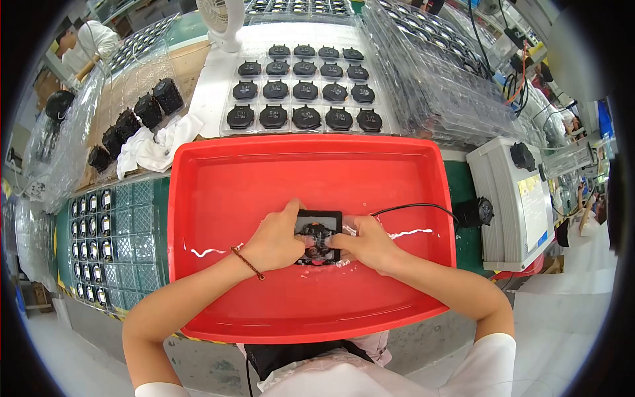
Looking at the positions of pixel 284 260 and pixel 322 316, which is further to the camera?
pixel 322 316

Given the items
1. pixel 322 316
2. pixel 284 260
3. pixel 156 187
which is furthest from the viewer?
pixel 156 187

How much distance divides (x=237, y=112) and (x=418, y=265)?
0.368 m

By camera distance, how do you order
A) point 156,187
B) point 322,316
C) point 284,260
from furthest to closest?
point 156,187 > point 322,316 > point 284,260

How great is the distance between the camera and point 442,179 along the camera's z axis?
28.8 centimetres

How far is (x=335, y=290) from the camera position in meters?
0.278

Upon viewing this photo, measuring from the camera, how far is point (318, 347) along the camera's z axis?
366 mm

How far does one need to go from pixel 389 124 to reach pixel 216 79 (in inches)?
14.60

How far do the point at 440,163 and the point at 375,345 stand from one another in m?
0.435

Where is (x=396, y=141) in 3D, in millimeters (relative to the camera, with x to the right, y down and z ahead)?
(131, -99, 289)

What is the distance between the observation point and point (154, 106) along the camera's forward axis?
0.277 metres

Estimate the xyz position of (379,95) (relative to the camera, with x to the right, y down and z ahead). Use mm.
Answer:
(137, -222, 359)

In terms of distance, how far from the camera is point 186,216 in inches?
10.34

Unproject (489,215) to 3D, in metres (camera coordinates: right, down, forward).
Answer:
(0.342, 0.022, 0.282)

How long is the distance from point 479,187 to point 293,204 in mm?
409

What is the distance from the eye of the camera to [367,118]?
34.2 cm

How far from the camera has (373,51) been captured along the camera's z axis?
1.214 feet

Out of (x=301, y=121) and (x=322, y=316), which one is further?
(x=301, y=121)

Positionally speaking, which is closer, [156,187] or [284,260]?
[284,260]

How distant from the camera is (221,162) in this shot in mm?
272

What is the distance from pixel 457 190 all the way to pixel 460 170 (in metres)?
0.049

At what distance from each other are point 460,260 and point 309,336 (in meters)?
0.356

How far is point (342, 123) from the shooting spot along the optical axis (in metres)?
0.338
